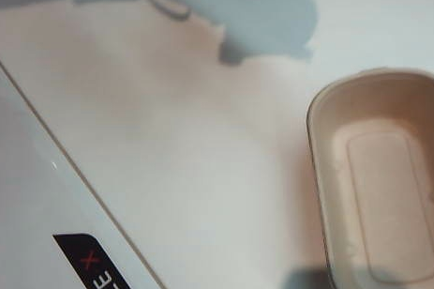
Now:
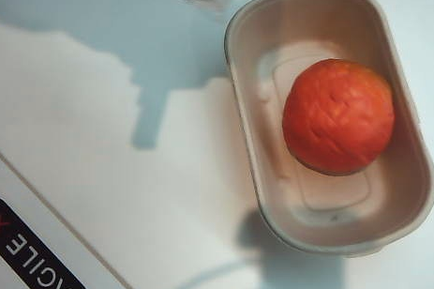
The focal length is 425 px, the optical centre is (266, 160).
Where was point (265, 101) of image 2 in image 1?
[338, 171]
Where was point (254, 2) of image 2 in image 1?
[339, 82]
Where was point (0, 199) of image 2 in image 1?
[93, 237]
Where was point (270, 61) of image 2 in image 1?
[345, 134]
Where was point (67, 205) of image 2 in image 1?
[150, 248]
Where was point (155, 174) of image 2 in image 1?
[229, 229]
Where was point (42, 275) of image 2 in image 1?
out of view
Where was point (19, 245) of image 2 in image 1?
[104, 281]
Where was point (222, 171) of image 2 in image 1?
[292, 232]
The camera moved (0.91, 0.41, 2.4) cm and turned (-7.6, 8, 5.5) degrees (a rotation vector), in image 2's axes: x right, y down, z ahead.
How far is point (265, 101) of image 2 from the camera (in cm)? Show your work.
Same point in image 1: (338, 171)
Lens distortion: small
With the camera's turn undone = (338, 171) rotated by (7.6, -8, -5.5) degrees = (276, 111)
Disparity in x = 276 - 265 = 11 px
Pixels from centre = 276 - 266 = 10 px
Depth = (focal length · move right - pixels from centre · move ahead) / disparity = (425 · 0.91 - 10 · 2.4) / 11 = (386.75 - 24) / 11 = 362.75 / 11 = 33.0 cm
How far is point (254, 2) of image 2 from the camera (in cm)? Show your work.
Same point in image 1: (339, 82)
Lens distortion: small
With the camera's turn undone = (339, 82) rotated by (7.6, -8, -5.5) degrees = (270, 19)
Disparity in y = 19 - 2 = 17 px
Pixels from centre = 19 - 160 = -141 px
Depth = (focal length · move down - pixels from centre · move ahead) / disparity = (425 · 0.41 - (-141) · 2.4) / 17 = (174.25 - (-338.4)) / 17 = 512.65 / 17 = 30.2 cm
